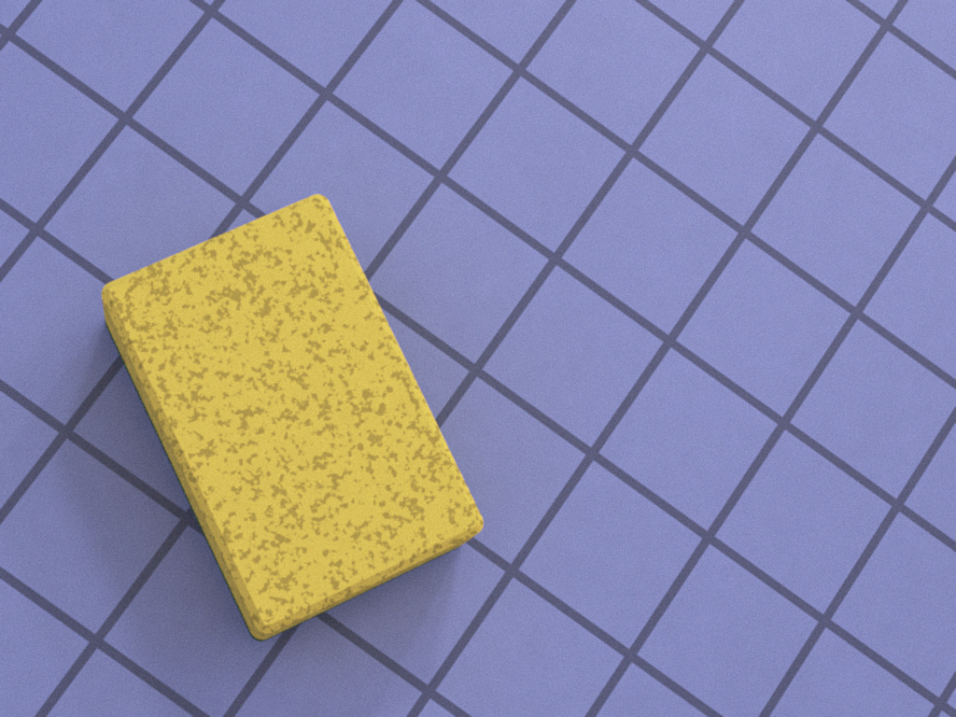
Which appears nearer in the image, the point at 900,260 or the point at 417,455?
the point at 417,455

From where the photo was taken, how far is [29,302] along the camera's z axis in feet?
1.835

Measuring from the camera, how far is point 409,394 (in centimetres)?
53.2

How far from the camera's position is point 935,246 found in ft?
1.982

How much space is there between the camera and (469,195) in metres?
0.585

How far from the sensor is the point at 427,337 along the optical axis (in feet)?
1.885

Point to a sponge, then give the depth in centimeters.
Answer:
(289, 415), 52.6 centimeters

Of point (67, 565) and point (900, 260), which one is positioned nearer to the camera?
point (67, 565)

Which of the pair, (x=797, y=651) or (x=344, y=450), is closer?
(x=344, y=450)

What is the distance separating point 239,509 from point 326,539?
2.4 centimetres

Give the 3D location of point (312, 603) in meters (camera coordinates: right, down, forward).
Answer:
(-0.043, 0.063, 0.517)

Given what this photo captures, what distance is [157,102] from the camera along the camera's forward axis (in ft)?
1.890

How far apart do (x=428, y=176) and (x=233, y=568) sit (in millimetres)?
136

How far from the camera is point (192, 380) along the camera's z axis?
0.524 metres

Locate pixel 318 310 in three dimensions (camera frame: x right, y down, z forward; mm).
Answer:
(-42, -13, 532)

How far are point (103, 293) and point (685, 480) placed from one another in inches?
6.88

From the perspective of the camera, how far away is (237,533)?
0.518 m

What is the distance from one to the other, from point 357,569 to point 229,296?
8.0 cm
